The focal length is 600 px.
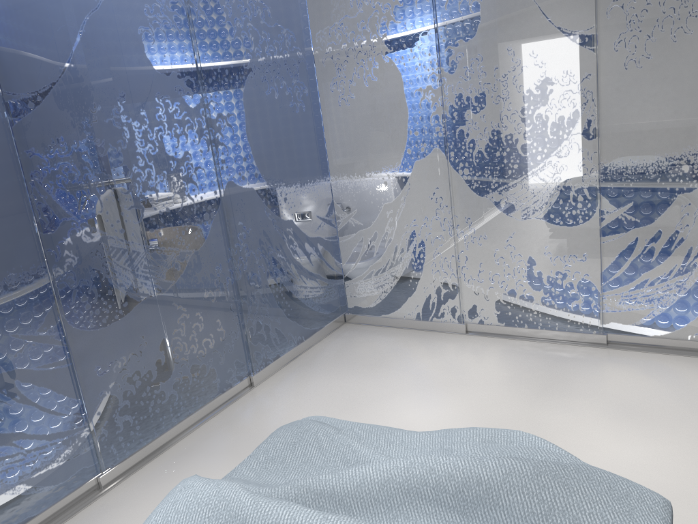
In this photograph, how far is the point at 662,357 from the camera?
332 cm

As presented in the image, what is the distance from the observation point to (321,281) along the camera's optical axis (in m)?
4.17

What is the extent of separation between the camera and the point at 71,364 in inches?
103

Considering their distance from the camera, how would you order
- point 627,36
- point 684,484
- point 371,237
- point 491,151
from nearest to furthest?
point 684,484 < point 627,36 < point 491,151 < point 371,237

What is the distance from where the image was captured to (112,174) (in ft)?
9.05

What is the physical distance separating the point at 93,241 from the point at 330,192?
190 centimetres

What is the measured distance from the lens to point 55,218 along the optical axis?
2532 millimetres

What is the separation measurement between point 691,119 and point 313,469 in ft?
8.29

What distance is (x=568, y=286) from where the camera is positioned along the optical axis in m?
3.55

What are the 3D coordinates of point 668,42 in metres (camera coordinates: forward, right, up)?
(2.97, 1.57, 1.08)

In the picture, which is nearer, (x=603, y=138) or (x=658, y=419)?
(x=658, y=419)

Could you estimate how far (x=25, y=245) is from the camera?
245 cm

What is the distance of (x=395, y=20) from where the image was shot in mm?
3596

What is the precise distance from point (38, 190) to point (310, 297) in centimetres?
196

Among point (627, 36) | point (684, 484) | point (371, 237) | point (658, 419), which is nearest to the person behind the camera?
point (684, 484)

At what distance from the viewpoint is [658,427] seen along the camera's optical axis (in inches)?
106

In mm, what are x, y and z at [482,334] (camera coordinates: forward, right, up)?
(3914, 863, -470)

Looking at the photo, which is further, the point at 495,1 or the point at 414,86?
the point at 414,86

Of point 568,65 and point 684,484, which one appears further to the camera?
point 568,65

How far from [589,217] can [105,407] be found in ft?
8.83

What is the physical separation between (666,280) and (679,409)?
0.78 meters

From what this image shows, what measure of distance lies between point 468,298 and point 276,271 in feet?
4.08

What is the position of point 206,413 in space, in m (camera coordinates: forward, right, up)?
(3.31, -0.78, -0.83)
